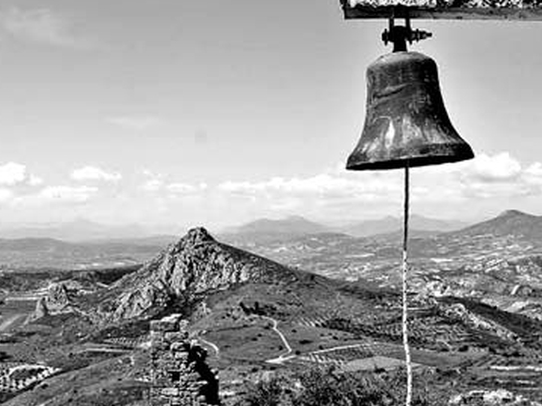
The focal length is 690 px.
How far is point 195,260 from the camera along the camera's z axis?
222ft

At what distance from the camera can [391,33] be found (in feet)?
10.5

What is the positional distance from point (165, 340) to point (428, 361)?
129 ft

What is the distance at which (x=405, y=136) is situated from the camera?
3664mm

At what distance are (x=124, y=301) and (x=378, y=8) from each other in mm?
68899

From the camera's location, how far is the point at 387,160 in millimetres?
3673

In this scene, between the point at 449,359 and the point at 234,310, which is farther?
the point at 234,310

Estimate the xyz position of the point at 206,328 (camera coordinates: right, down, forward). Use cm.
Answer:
(-506, 975, 5387)

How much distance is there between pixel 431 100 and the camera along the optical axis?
3751 mm

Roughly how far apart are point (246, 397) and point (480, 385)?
23602 millimetres

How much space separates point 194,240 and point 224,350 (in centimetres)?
2499

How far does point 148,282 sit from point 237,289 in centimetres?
1145

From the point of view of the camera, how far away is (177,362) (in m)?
11.1

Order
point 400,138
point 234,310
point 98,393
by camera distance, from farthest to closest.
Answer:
point 234,310, point 98,393, point 400,138

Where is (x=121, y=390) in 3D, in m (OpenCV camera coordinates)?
(-7.54, 9.44, 34.96)

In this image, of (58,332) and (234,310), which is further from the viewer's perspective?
(58,332)

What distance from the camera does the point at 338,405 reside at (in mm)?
13527

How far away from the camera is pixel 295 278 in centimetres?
6896

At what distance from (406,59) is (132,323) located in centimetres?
6095

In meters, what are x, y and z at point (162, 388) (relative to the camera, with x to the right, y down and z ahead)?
(-1.74, 2.97, 11.09)

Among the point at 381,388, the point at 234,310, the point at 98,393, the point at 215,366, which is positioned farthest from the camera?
the point at 234,310

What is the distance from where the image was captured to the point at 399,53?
3602 mm
